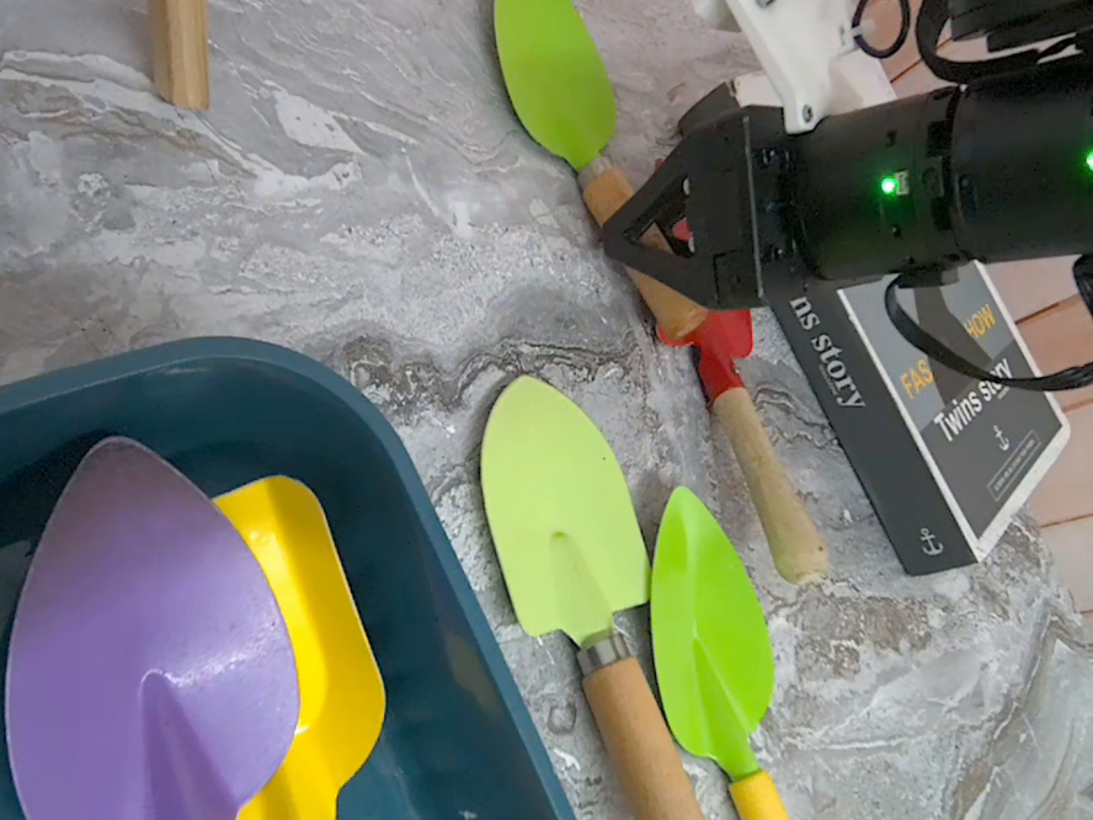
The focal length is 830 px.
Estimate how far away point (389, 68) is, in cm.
35.7
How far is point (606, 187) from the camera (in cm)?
38.8
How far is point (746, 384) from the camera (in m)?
0.435
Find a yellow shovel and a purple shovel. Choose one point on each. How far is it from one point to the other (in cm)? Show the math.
Yellow shovel: pixel (276, 512), depth ≈ 23.2 cm
Purple shovel: pixel (153, 660), depth ≈ 21.9 cm
Difference in the image plane ≈ 4.5 cm
Depth difference = 23.2 - 21.9 = 1.3 cm
Total distance = sqrt(difference in the image plane^2 + depth difference^2) = sqrt(4.5^2 + 1.3^2) = 4.7 cm
